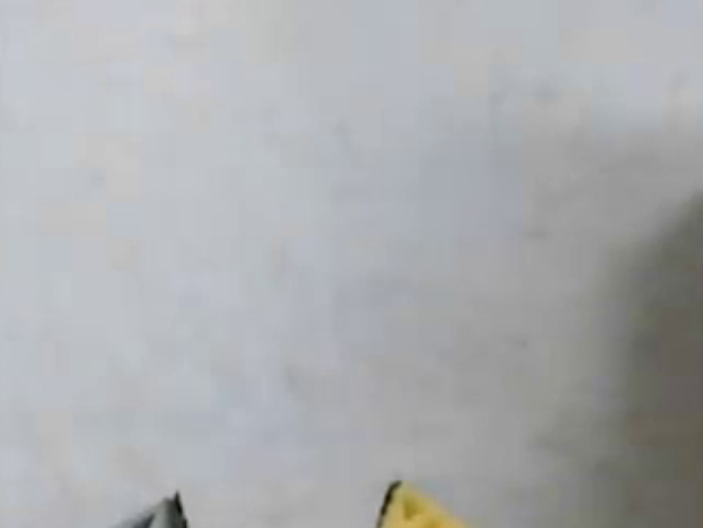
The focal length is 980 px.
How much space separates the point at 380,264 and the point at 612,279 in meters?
0.053

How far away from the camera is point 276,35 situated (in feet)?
0.967

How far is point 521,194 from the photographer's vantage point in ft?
0.815

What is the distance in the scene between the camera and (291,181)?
0.847 ft

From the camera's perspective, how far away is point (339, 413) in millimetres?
214

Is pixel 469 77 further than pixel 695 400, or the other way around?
pixel 469 77

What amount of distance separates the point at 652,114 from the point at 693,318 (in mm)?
63

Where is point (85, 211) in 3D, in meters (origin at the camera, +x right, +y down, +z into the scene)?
(-0.071, -0.014, 0.259)

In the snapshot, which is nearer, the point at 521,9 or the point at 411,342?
the point at 411,342

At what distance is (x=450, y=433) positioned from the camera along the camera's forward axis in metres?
0.209

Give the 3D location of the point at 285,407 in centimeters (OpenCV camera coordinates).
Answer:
(-1.5, 3.2, 21.6)

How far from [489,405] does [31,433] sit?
10.3cm

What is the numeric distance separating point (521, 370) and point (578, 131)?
0.073 metres

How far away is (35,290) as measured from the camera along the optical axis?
243 millimetres

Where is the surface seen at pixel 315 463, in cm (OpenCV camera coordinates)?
(-0.7, 4.3, 20.7)

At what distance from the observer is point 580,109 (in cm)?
26.4

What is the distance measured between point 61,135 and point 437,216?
0.364 feet

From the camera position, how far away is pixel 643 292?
22.7 centimetres

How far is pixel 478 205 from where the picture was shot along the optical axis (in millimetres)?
247

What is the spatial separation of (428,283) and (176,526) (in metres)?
0.123
